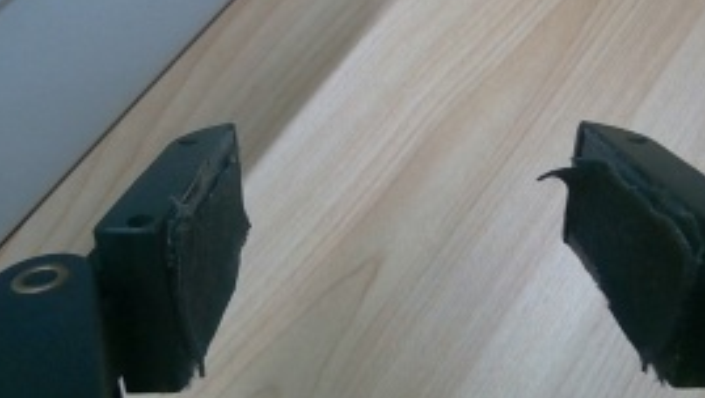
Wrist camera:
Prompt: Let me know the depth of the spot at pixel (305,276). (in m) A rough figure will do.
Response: About 0.18 metres.

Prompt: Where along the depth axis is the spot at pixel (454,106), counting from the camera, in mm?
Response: About 196 millimetres.

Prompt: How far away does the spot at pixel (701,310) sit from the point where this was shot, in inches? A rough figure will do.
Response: About 3 inches.

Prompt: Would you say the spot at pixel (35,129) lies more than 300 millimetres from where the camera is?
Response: No.

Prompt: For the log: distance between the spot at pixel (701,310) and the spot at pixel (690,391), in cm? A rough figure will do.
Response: About 13 centimetres.

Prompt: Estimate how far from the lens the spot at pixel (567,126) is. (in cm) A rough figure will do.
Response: About 20 centimetres.

